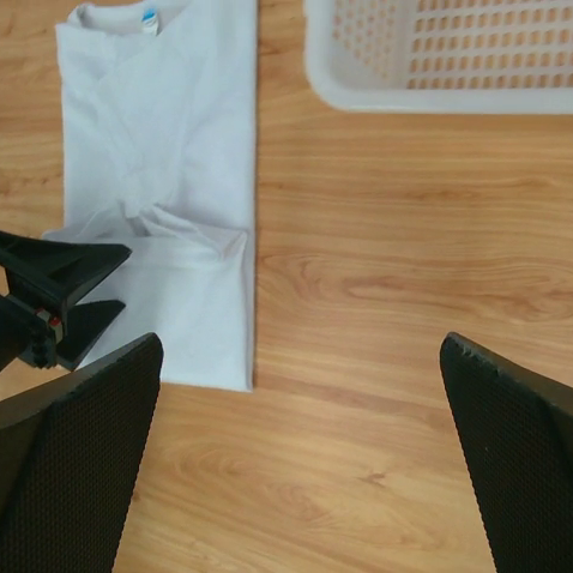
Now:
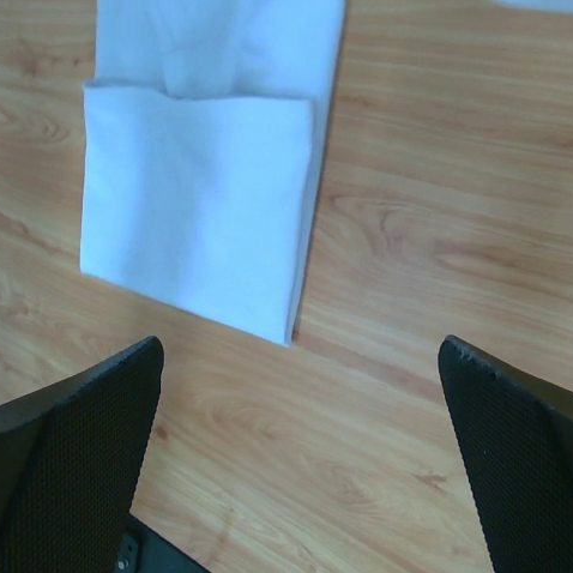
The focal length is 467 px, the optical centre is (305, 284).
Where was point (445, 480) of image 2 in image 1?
[383, 476]
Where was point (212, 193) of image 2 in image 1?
[167, 269]
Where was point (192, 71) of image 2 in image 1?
[144, 177]
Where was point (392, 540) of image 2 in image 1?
[351, 545]
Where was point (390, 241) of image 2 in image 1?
[310, 285]
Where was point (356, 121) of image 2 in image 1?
[274, 200]
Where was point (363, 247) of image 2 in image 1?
[291, 293]
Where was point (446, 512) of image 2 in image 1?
[390, 505]
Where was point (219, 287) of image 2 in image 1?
[179, 346]
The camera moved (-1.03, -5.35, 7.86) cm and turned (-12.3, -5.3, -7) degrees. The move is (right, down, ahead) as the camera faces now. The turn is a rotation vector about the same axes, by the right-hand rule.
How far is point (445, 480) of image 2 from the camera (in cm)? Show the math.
Match in image 1: (383, 476)
Lens distortion: small
Without the rotation = (383, 476) rotated by (12.3, 5.3, 7) degrees = (405, 379)
Parallax in y = 379 - 480 = -101 px
Pixels from centre = 379 - 284 = 95 px
Depth = (focal length * move down - pixels from centre * move ahead) / parallax = (467 * (-5.35) - 95 * 7.86) / (-101) = (-2498.45 - 746.7) / (-101) = -3245.15 / (-101) = 32.1 cm
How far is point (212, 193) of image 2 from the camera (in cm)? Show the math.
Match in image 1: (167, 269)
Lens distortion: small
Without the rotation = (167, 269) rotated by (12.3, 5.3, 7) degrees = (218, 154)
Parallax in y = 154 - 193 = -39 px
Pixels from centre = 154 - 284 = -130 px
Depth = (focal length * move down - pixels from centre * move ahead) / parallax = (467 * (-5.35) - (-130) * 7.86) / (-39) = (-2498.45 - (-1021.8)) / (-39) = -1476.65 / (-39) = 37.9 cm
